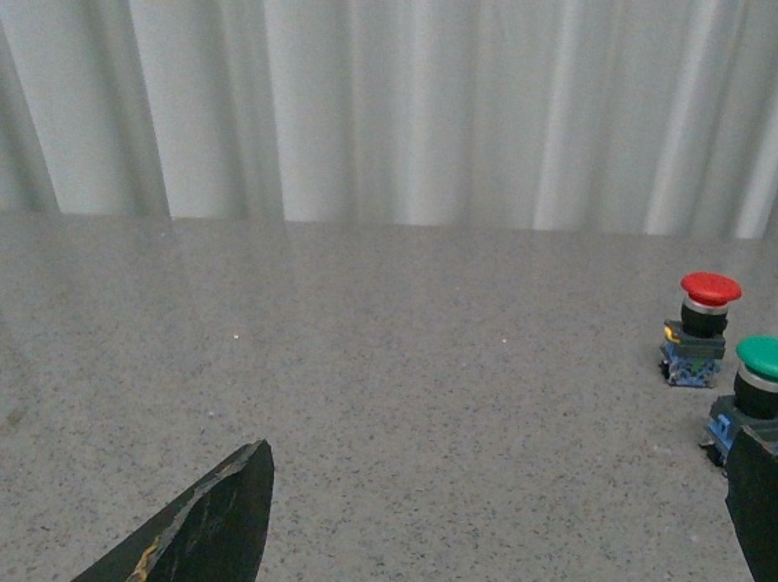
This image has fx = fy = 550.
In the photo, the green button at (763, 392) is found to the right of the gripper.
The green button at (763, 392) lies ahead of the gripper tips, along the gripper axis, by 16 centimetres.
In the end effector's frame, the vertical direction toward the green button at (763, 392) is down.
